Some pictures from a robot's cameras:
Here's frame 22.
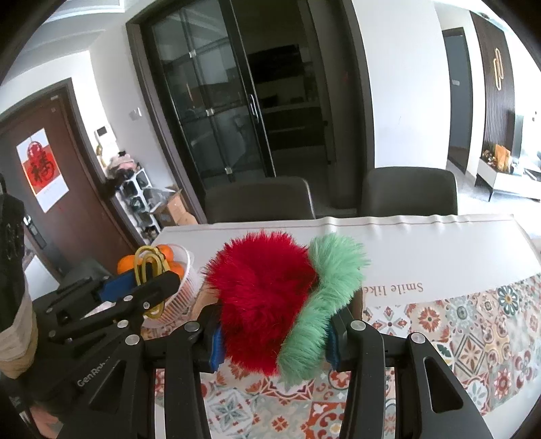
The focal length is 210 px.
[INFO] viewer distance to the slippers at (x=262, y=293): 0.085 m
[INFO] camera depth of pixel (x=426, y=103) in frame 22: 0.855 m
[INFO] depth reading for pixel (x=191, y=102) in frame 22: 1.255 m
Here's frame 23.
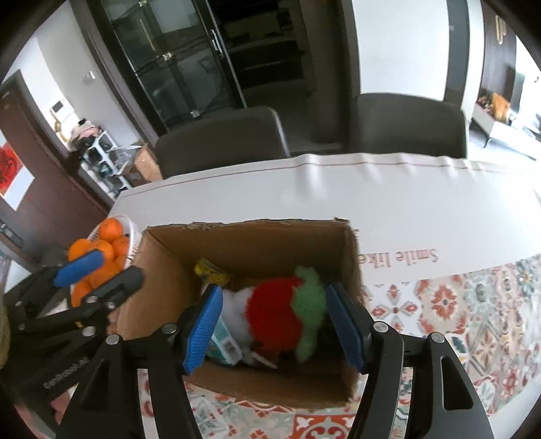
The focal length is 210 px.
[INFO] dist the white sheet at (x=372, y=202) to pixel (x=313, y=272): 0.233 m
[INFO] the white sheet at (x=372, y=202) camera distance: 0.350 m
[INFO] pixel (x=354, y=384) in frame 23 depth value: 0.103 m
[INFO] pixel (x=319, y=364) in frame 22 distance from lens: 0.072 m
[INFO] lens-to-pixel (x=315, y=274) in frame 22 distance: 0.088 m
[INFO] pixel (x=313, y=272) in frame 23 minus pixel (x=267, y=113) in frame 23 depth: -0.216 m
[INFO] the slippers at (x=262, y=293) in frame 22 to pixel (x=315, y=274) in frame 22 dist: 0.024 m
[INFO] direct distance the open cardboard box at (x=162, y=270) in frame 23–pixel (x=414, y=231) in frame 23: 0.395 m
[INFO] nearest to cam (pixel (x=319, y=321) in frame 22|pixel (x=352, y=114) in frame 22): pixel (x=319, y=321) in frame 22
